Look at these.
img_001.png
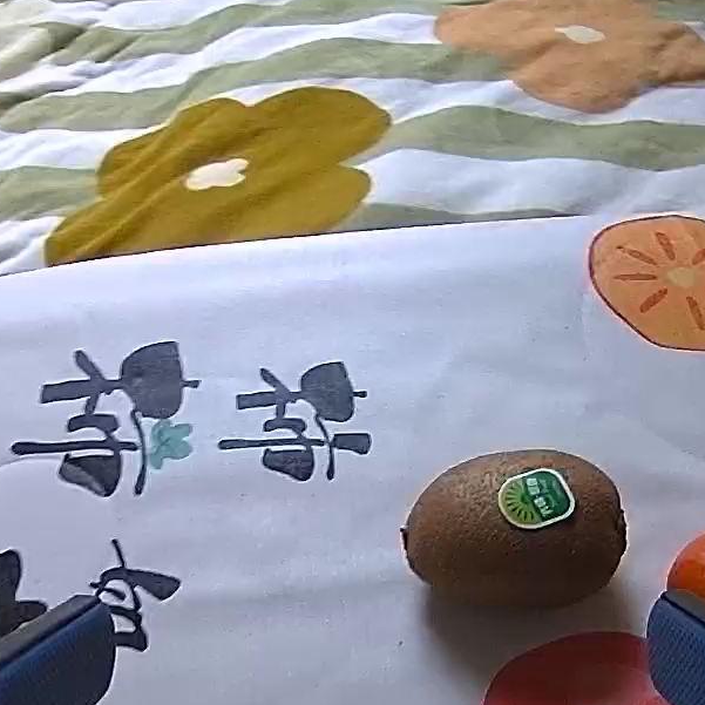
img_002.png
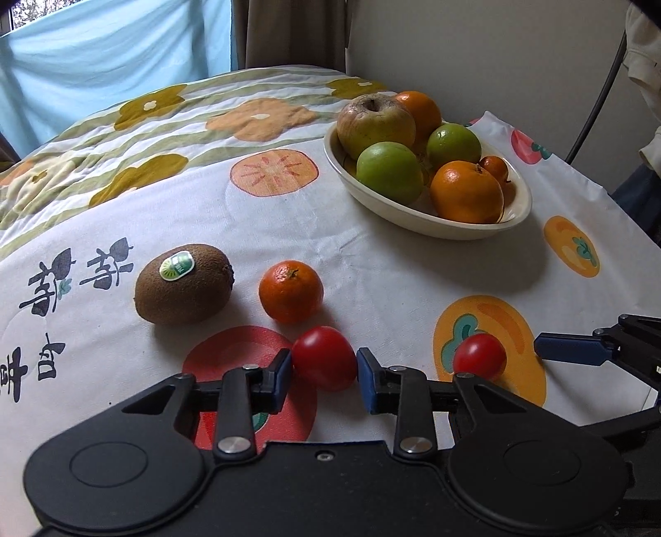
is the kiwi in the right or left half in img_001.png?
right
